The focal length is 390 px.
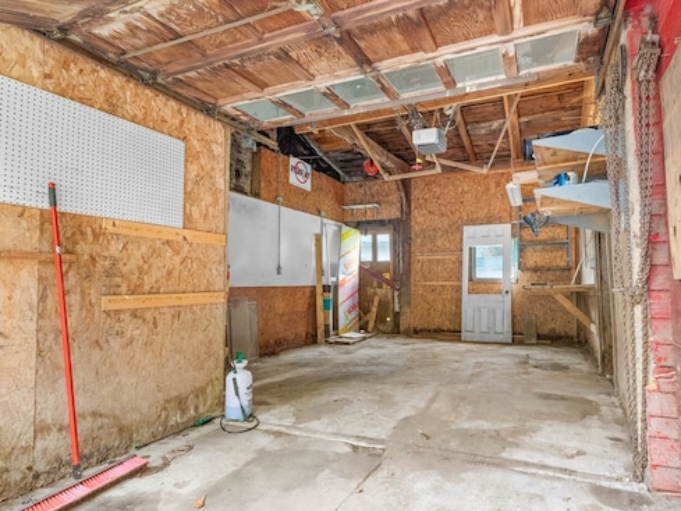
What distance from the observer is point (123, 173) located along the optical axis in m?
2.52

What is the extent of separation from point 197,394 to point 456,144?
5.41m

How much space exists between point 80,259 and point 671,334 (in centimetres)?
307

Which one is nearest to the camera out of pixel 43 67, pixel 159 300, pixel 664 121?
pixel 664 121

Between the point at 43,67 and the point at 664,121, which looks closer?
the point at 664,121

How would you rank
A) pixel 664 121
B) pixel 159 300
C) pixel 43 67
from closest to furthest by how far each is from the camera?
pixel 664 121 → pixel 43 67 → pixel 159 300

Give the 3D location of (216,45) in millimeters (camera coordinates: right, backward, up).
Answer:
(-685, -2305, 1186)

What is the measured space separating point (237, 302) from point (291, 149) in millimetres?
2803

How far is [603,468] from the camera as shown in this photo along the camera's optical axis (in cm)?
196

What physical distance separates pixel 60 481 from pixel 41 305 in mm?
914

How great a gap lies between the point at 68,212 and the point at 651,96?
3.03 metres

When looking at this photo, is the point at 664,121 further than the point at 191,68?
No

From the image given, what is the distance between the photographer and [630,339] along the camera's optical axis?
1.95 metres

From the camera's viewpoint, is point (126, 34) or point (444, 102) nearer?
point (126, 34)

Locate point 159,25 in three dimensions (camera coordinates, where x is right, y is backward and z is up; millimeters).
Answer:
(-922, -2144, 1187)

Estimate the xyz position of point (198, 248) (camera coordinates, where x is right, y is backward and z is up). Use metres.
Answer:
(-1.03, -2.99, 0.05)

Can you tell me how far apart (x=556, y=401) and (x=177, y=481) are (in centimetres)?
288

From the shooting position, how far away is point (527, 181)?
3.52 metres

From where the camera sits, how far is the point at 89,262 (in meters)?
2.34

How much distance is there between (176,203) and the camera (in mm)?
2825

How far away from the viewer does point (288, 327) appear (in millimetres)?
6245

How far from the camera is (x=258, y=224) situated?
5703mm

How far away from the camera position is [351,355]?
5545 millimetres
